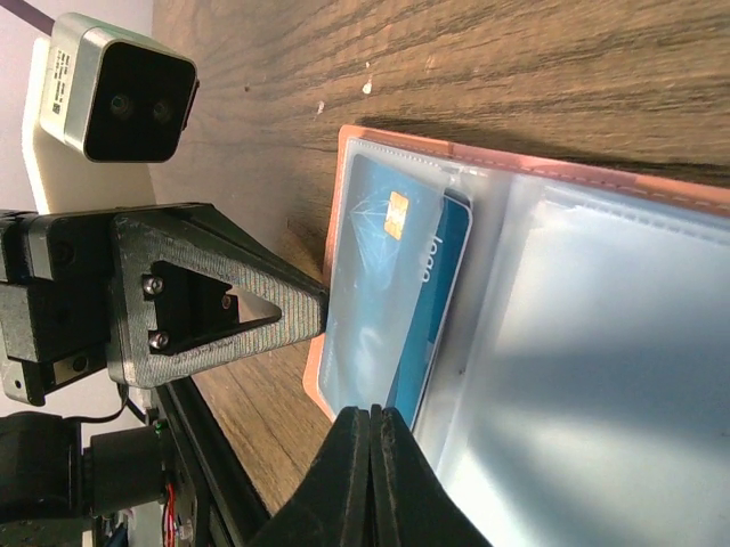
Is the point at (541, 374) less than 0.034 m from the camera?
No.
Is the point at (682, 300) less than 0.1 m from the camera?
Yes.
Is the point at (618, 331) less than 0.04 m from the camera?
No.
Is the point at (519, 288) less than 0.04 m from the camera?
No.
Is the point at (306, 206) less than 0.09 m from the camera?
No.
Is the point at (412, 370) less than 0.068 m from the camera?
No.
